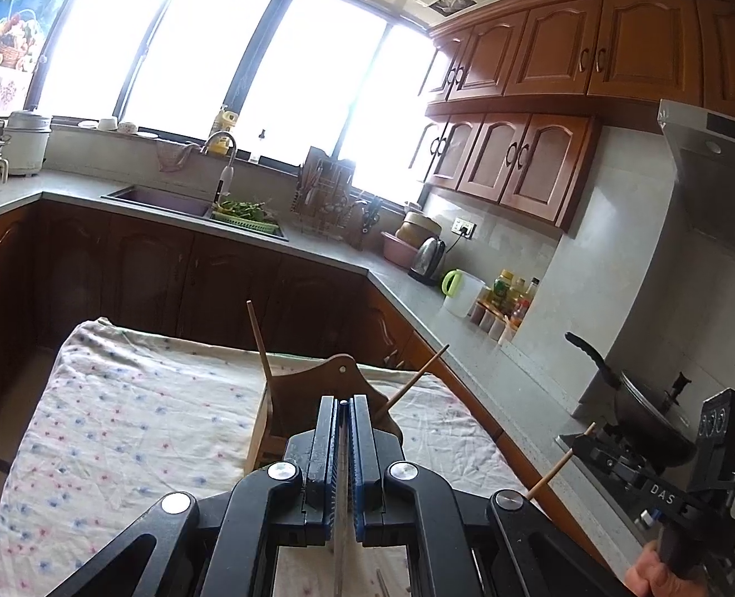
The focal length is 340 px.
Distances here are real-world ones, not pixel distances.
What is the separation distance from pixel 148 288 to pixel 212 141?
810mm

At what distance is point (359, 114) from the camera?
6.203 ft

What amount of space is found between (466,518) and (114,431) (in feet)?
1.41

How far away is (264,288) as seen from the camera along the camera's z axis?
4.371 feet

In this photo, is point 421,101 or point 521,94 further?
point 421,101

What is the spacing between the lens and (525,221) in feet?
4.30

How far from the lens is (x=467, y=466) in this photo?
0.55 metres

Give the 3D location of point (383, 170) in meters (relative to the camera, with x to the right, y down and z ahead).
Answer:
(0.111, -0.812, 2.077)

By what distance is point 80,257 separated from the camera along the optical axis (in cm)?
98.6

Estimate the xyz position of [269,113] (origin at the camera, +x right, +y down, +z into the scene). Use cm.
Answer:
(-53.3, -106.3, 170.2)

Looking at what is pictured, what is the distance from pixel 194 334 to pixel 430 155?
4.821 ft

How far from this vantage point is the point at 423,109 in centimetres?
177.2

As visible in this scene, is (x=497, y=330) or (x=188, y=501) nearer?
(x=188, y=501)

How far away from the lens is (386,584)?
0.924 ft

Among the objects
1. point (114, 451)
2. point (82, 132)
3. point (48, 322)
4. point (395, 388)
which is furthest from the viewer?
point (82, 132)

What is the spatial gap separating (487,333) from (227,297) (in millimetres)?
1023

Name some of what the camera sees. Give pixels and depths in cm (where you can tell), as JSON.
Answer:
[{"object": "pan", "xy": [635, 397]}, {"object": "sink", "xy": [162, 200]}, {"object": "grey counter", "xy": [319, 253], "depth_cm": 138.9}, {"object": "wooden utensil holder", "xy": [299, 397], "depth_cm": 34.7}, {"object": "kettle", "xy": [428, 259], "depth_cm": 161.8}, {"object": "thin metal chopstick", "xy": [339, 553]}]

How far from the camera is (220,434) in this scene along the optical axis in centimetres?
39.9
